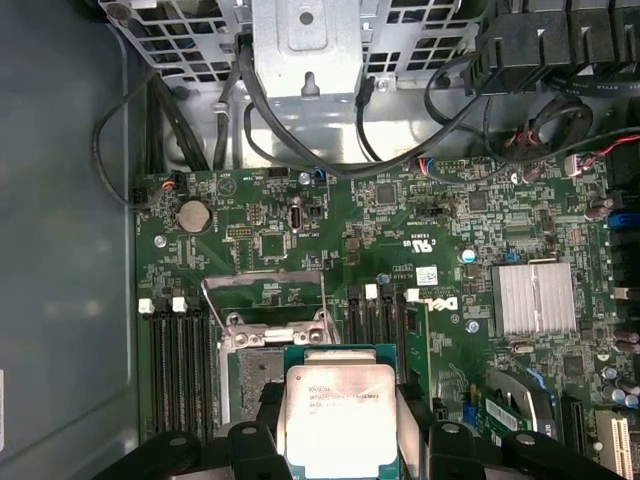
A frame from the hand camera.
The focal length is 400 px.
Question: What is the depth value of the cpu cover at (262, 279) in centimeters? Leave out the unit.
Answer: 25.2

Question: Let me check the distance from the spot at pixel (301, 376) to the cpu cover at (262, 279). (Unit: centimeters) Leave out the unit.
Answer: 10.4

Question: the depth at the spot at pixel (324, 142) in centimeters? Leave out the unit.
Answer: 27.1

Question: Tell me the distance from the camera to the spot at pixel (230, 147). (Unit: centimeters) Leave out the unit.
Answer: 27.4

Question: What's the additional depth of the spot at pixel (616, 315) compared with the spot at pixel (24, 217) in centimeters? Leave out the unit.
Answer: 8.2

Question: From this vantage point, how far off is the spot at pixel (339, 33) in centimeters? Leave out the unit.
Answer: 17.7

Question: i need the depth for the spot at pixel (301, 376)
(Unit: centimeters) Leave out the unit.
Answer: 15.6

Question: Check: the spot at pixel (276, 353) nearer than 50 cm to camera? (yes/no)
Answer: yes

